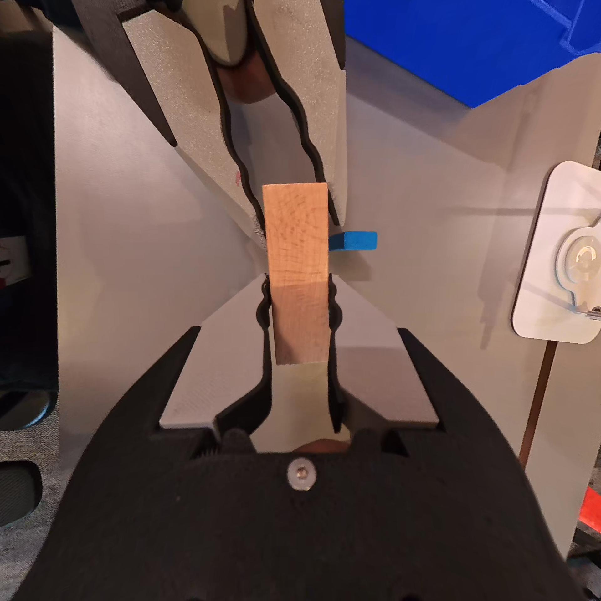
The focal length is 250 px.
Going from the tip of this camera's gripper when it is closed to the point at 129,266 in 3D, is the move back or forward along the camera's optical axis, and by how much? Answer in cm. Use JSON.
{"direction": "forward", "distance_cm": 7.4}

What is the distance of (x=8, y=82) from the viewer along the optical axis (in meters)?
0.300

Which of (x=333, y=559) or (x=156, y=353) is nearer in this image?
(x=333, y=559)

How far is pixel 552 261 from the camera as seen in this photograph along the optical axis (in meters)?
0.332

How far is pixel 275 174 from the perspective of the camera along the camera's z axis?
0.242m

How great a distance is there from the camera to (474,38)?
7.87 inches

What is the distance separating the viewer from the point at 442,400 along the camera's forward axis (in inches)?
2.70

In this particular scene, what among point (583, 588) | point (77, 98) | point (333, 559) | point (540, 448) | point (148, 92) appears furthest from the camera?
point (583, 588)

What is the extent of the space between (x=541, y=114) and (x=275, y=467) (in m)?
0.456

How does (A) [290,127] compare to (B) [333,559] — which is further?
(A) [290,127]

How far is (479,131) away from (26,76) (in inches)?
21.25

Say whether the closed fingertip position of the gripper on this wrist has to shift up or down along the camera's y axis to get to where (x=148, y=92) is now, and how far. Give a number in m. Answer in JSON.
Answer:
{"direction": "up", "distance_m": 0.070}

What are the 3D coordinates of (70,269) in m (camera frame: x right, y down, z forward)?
(-0.197, -0.026, 0.216)

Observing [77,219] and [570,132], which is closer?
[77,219]

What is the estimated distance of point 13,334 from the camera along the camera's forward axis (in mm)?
334

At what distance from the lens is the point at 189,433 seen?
6.0cm

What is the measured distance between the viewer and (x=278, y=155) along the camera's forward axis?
24.0 cm

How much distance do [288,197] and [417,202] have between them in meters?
0.224

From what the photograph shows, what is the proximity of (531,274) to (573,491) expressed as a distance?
403 mm

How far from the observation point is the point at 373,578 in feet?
0.125

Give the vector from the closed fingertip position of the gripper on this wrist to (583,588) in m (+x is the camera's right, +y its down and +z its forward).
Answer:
(2.088, 2.134, 1.706)

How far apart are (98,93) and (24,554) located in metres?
1.639

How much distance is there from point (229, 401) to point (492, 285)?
36.8cm

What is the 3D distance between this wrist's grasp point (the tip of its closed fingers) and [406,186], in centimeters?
20.0

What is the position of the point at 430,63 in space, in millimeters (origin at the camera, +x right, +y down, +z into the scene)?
(122, -222, 236)

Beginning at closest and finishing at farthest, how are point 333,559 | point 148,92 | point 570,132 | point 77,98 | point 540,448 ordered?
point 333,559 → point 148,92 → point 77,98 → point 570,132 → point 540,448

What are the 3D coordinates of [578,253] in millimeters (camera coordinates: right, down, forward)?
(363, -62, 329)
